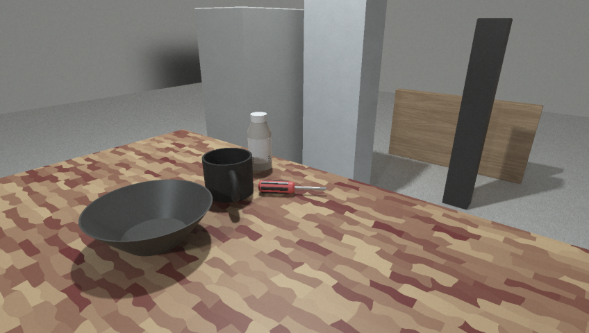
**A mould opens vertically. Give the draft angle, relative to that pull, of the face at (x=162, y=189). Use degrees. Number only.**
38

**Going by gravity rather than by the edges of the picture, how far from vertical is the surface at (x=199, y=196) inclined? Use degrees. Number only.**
38

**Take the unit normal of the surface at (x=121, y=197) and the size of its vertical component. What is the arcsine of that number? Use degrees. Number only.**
38

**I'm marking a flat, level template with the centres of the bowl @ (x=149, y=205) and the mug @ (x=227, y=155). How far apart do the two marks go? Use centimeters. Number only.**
16

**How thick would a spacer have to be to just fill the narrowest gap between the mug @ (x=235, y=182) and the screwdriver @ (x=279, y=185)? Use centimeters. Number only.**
1

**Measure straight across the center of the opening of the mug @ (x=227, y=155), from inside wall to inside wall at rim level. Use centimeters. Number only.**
7

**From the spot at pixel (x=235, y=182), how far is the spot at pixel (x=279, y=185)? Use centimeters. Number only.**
9

